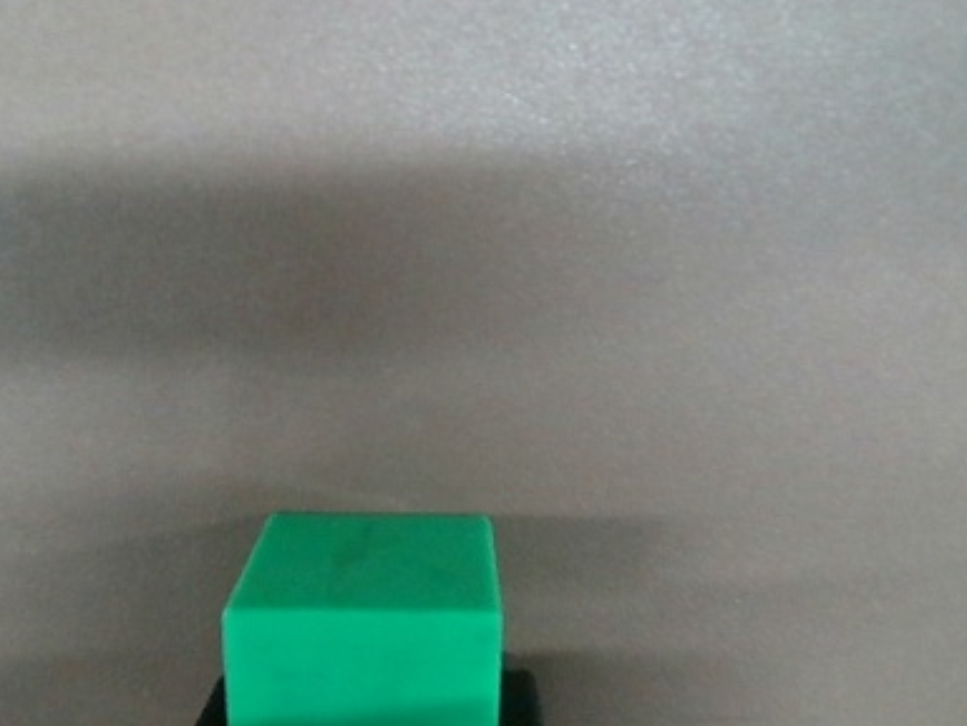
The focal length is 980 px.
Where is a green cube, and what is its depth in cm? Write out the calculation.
Location: (363, 616)
Endpoints: (227, 680), (499, 680)
Span in pixels = 499 - 227 = 272 px
Actual span ~ 3.5 cm
Depth = focal length * actual span / span in pixels = 980 * 3.5 / 272 = 12.6 cm
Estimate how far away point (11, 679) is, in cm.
16.0
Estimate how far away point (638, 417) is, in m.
0.150
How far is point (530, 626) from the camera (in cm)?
15.8
